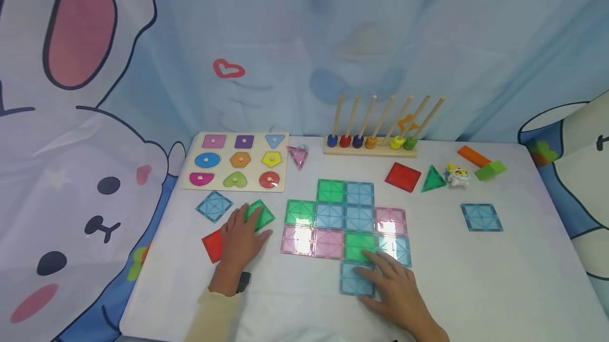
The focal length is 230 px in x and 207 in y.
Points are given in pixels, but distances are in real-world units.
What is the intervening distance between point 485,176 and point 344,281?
464 millimetres

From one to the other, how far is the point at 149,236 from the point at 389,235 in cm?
59.5

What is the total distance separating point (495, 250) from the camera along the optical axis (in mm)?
512

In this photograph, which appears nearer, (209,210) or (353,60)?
(353,60)

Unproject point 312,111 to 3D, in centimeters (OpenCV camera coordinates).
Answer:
(4.3, -17.8, 61.3)

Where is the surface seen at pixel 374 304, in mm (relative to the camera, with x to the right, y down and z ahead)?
(157, 299, 455)

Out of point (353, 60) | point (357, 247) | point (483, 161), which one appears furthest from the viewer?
point (483, 161)

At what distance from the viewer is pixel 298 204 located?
1.998 feet

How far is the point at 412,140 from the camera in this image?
628mm

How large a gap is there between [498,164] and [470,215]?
0.509 ft

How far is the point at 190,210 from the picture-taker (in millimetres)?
618

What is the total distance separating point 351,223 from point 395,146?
10.93 inches

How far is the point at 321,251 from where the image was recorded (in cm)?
54.1

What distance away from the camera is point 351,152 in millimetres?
673

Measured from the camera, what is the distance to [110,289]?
1.544ft

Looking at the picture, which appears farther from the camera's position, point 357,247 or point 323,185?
point 323,185

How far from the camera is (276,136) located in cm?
71.8

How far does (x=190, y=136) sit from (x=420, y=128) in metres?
0.669

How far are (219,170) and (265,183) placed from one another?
0.489 ft

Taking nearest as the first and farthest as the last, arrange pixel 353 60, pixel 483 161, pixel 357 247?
pixel 353 60, pixel 357 247, pixel 483 161

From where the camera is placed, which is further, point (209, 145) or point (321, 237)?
point (209, 145)

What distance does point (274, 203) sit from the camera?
24.30 inches

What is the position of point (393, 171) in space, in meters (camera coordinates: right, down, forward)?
(0.271, 0.004, 0.631)
